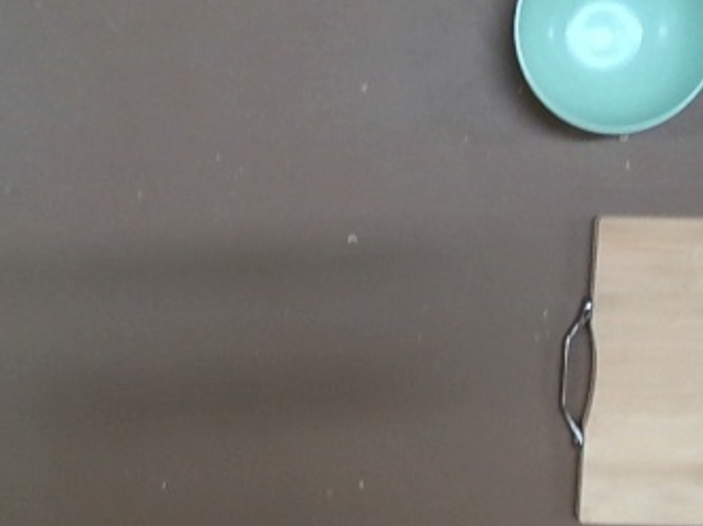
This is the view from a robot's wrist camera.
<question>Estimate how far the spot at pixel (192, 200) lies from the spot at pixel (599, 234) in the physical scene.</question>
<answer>Straight line: 297 mm.</answer>
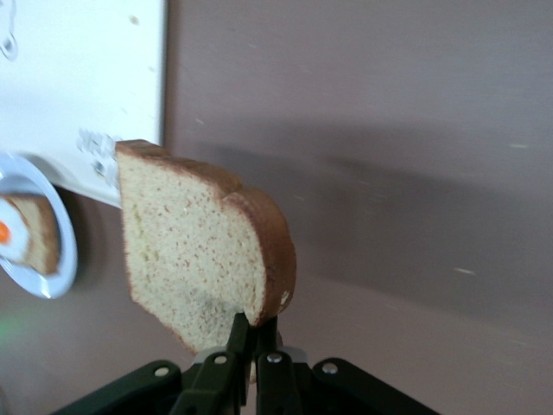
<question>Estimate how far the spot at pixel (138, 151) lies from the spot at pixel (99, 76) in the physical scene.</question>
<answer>Straight line: 284 mm.</answer>
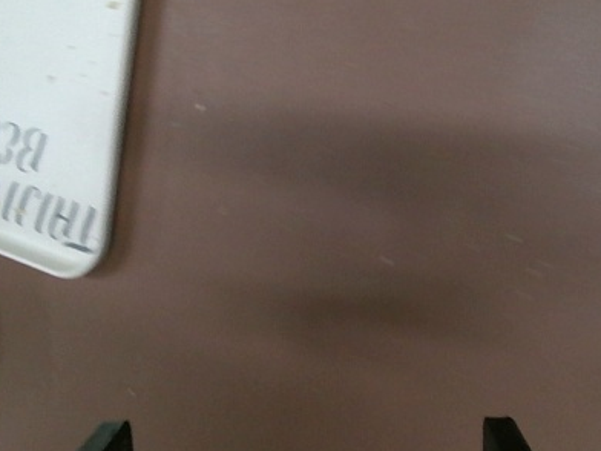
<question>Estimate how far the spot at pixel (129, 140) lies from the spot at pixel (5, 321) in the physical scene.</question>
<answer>Straight line: 171 mm.</answer>
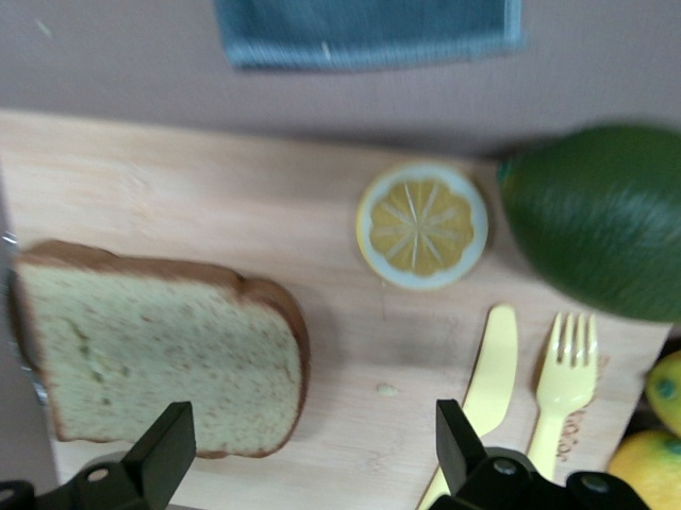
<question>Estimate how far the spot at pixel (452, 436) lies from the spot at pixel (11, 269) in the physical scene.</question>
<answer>Straight line: 247 mm.</answer>
